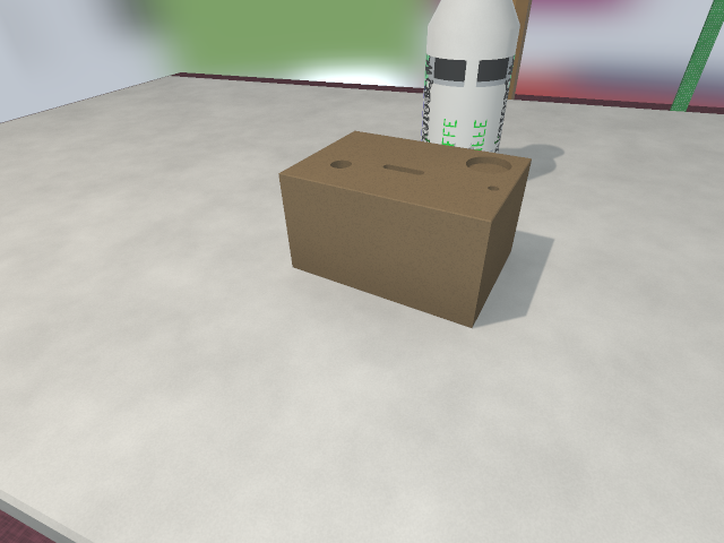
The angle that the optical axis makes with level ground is 36 deg.
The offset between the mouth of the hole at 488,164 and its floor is 0.4 cm.
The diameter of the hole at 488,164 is 2.4 cm.
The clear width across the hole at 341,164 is 1.2 cm.
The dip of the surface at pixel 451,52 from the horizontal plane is 90 deg.
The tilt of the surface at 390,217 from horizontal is 90 deg.
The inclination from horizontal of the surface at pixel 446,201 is 0 deg.
